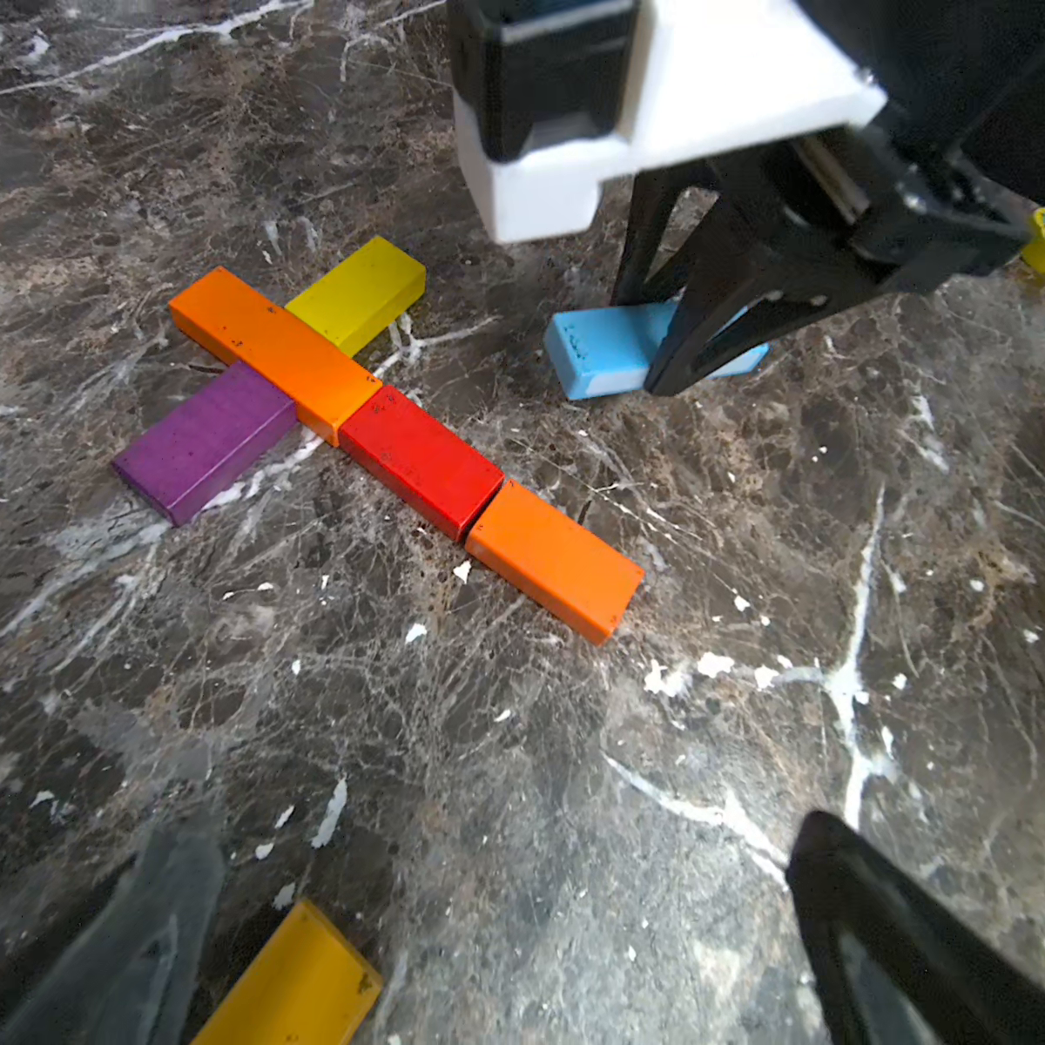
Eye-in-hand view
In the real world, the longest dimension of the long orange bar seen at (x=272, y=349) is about 8.7 cm.
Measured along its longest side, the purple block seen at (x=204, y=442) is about 5.9 cm.
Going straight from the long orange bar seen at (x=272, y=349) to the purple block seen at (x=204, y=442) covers 4.7 cm.
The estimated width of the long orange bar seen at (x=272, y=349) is 2.8 cm.
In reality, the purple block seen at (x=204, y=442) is 3.2 cm wide.
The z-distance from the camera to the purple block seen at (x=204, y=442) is 21.2 cm.
